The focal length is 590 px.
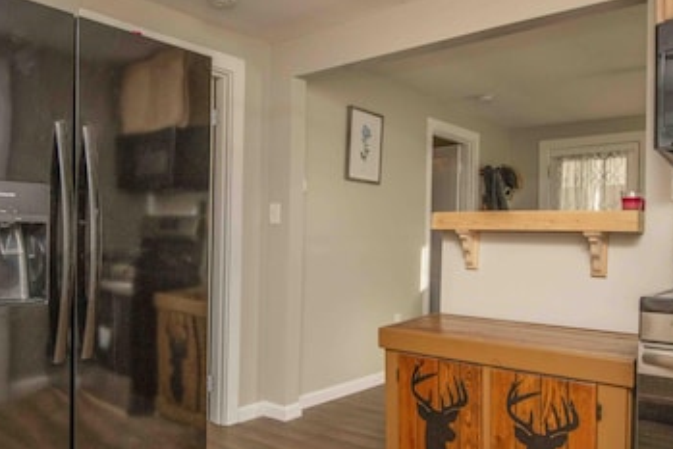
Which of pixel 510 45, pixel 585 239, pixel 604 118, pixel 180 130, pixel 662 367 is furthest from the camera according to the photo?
pixel 604 118

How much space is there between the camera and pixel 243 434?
3.29 meters

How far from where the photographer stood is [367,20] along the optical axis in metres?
3.23

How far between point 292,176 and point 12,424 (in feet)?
7.34

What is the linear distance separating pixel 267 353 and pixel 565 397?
201 cm

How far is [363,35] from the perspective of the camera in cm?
325

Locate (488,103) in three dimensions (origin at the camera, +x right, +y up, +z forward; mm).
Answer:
(1353, 1087, 5420)

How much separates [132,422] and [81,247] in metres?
0.63

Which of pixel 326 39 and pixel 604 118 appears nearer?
pixel 326 39

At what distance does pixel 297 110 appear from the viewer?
3.63 meters

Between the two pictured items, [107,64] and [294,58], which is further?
[294,58]

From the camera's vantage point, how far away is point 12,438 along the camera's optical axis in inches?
64.3

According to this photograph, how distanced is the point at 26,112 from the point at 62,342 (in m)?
0.69

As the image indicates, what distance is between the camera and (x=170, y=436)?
6.70 ft

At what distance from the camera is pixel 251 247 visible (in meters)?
3.61

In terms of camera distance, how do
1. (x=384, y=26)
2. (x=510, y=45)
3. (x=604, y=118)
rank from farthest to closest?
(x=604, y=118), (x=510, y=45), (x=384, y=26)

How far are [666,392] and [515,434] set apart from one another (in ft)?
1.93

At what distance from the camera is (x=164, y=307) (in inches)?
79.6

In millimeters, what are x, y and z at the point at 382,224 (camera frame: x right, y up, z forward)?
(344, -5, 4568)

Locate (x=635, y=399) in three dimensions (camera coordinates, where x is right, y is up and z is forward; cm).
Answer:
(94, -56, 191)

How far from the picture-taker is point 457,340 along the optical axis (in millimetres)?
2306

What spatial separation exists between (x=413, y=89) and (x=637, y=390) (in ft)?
11.3

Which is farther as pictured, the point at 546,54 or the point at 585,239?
the point at 546,54
